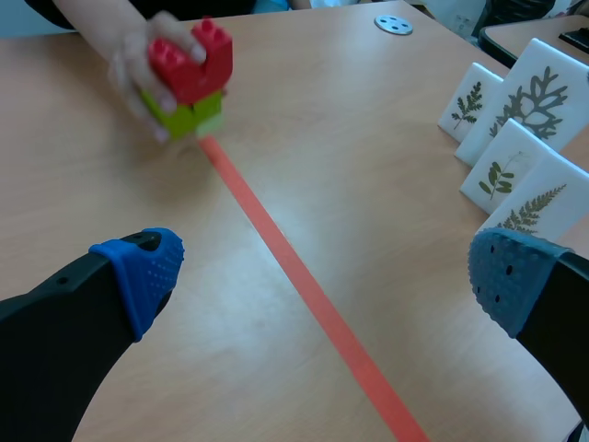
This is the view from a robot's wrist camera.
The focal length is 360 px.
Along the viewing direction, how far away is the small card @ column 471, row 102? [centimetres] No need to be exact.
about 45 cm
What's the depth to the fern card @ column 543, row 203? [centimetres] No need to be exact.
about 32 cm
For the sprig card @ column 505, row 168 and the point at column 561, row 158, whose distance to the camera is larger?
the sprig card @ column 505, row 168
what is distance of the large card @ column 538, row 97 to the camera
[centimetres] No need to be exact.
about 37 cm
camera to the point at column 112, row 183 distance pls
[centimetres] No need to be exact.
about 35 cm
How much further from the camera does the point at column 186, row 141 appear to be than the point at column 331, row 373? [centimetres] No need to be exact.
about 13 cm
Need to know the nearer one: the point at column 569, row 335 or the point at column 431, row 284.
the point at column 569, row 335
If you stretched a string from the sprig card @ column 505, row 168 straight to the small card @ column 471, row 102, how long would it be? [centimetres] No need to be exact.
about 12 cm
